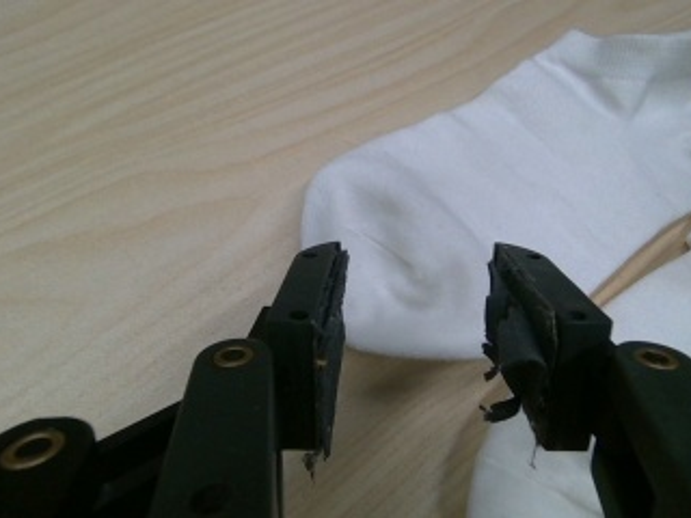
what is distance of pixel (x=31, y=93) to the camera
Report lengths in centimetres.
16.2
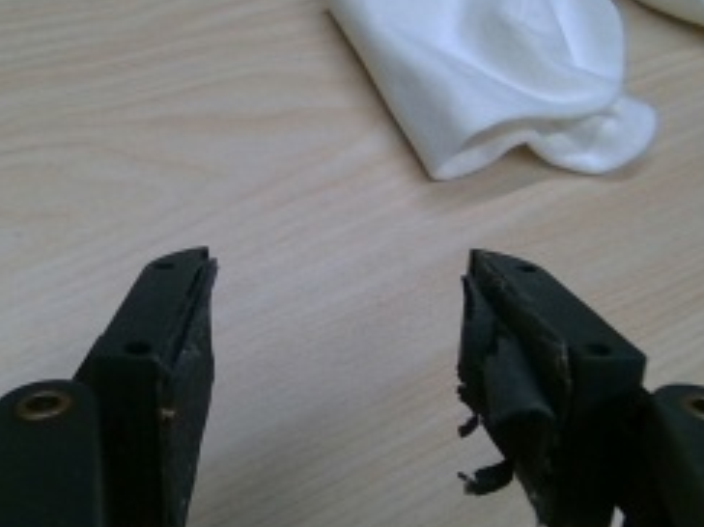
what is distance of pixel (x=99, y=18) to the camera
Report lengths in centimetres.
18.9
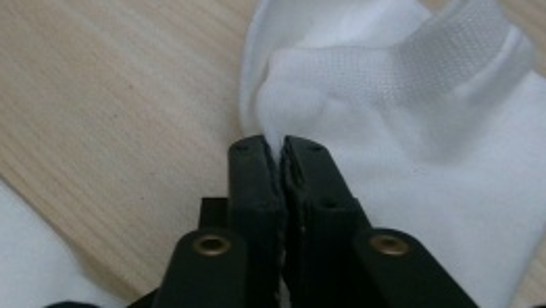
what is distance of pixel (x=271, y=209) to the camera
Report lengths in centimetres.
7.4
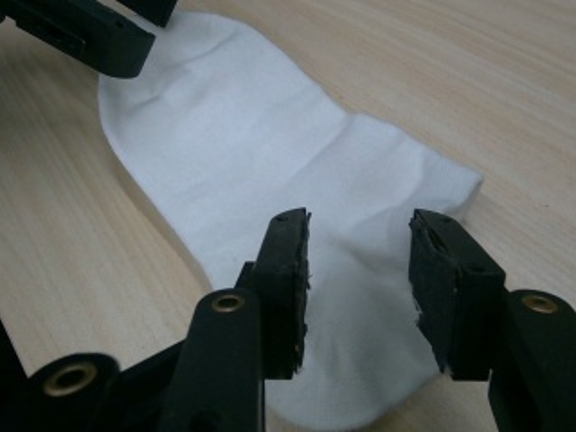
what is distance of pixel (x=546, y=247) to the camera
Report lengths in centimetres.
11.9
